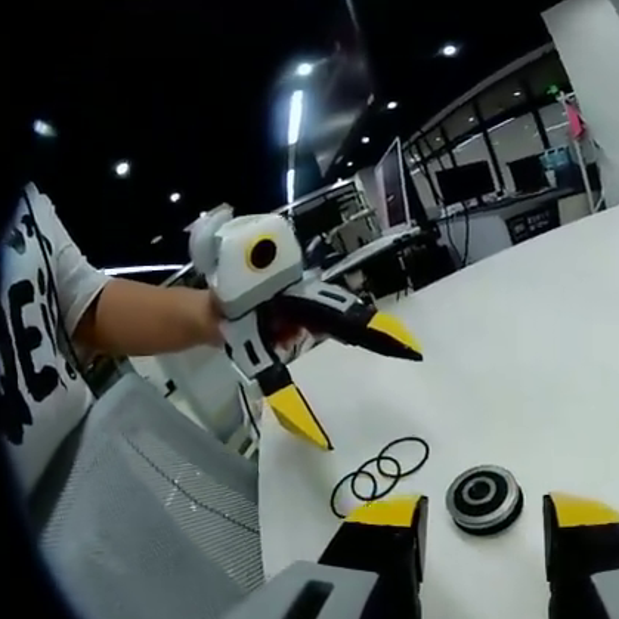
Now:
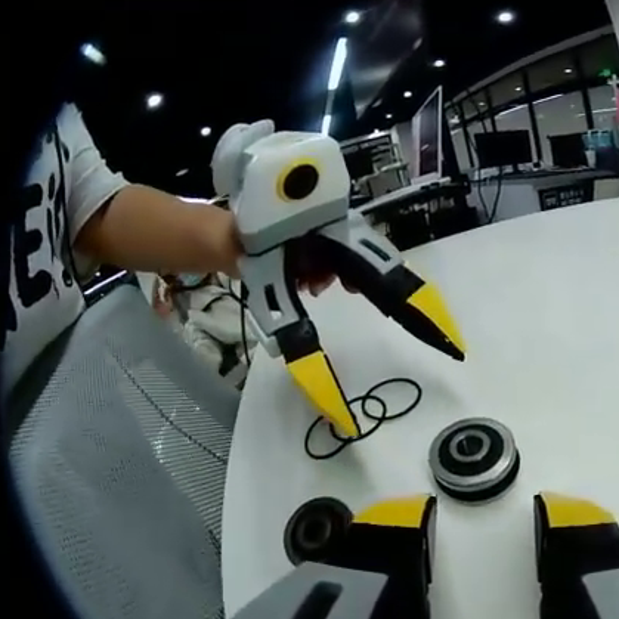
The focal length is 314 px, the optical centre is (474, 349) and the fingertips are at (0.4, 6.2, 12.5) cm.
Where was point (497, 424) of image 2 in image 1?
[500, 469]
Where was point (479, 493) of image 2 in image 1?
[489, 528]
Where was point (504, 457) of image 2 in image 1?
[509, 496]
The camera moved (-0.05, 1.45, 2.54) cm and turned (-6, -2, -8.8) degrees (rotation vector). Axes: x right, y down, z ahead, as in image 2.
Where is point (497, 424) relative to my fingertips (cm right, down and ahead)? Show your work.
Same point in image 1: (500, 469)
Lens distortion: too large to triangulate
Estimated depth ≈ 14.9 cm
Right of the camera = (x − centre x) × depth / focal length = (497 − 474) × 14.9 / 314 = 1.1 cm
Down from the camera = (y − centre y) × depth / focal length = (424 − 349) × 14.9 / 314 = 3.6 cm
Offset = (right, down, depth) − fingertips = (1.1, 3.6, 14.9) − (0.4, 6.2, 12.5) = (0.7, -2.6, 2.4) cm
Would closing now pinch that exact spot? no
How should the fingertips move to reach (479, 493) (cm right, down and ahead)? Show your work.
Same point in image 1: (489, 528)
Lens distortion: too large to triangulate
Estimated depth ≈ 12.9 cm
Right of the camera ≈ 0.2 cm
Down from the camera ≈ 6.4 cm
Offset = (right, down, depth) − fingertips = (0.2, 6.4, 12.9) − (0.4, 6.2, 12.5) = (-0.2, 0.2, 0.4) cm
Would closing now pinch that exact spot? yes
